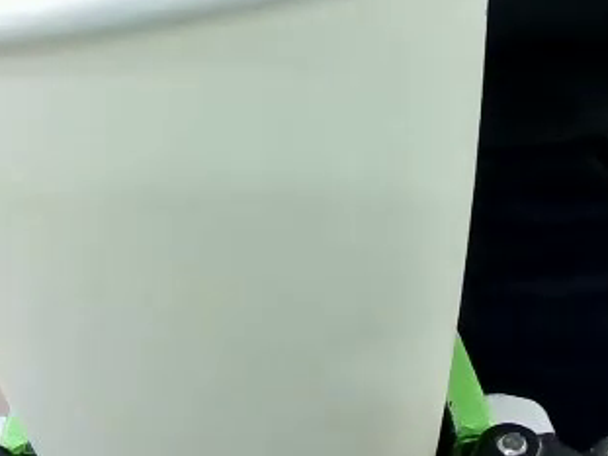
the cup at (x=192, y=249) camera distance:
6 centimetres
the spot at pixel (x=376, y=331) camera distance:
8 centimetres
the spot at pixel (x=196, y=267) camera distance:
6 centimetres
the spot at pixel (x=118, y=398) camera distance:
8 centimetres
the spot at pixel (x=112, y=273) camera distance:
6 centimetres
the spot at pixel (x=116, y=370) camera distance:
7 centimetres
